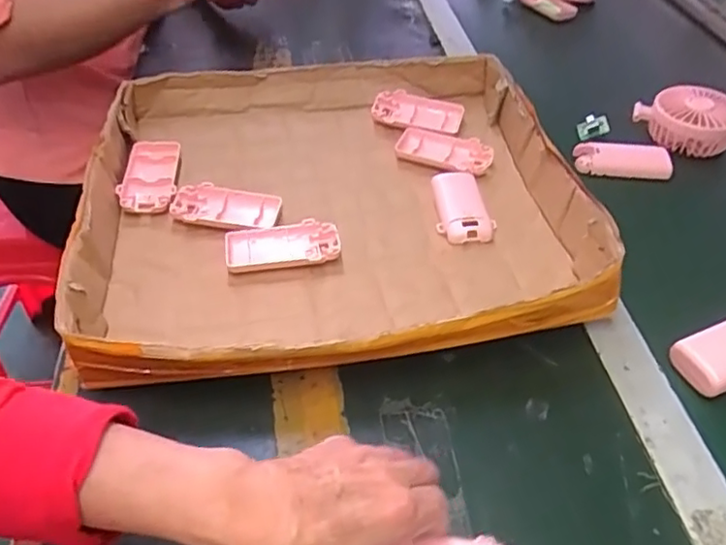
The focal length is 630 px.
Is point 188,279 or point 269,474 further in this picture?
point 188,279

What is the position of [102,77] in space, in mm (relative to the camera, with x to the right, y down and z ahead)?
(-310, -232, 745)

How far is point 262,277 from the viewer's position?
1.679 ft

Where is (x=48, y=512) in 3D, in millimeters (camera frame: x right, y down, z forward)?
(-139, 106, 277)

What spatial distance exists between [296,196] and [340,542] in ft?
1.206

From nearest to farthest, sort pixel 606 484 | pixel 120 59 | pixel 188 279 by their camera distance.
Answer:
1. pixel 606 484
2. pixel 188 279
3. pixel 120 59

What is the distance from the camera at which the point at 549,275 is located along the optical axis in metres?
0.514

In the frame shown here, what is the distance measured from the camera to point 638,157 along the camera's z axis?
627 millimetres

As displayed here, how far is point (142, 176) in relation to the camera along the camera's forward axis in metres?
0.581

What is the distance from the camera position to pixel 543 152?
57.7cm

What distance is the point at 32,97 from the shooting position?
0.716 m

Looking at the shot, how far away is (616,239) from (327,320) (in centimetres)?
22.3

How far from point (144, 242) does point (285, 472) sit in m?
0.298

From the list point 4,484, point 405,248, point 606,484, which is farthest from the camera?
point 405,248

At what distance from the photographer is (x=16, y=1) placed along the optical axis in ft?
1.946

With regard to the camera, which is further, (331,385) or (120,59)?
(120,59)

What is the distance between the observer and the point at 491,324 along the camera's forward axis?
0.433 metres

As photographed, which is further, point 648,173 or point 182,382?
point 648,173

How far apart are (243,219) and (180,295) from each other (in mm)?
103

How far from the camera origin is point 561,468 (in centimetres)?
40.7

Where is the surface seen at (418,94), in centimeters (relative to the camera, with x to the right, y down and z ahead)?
(5.9, -19.0, 67.1)

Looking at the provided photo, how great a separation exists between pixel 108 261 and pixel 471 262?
0.299 metres

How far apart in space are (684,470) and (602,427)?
0.179ft
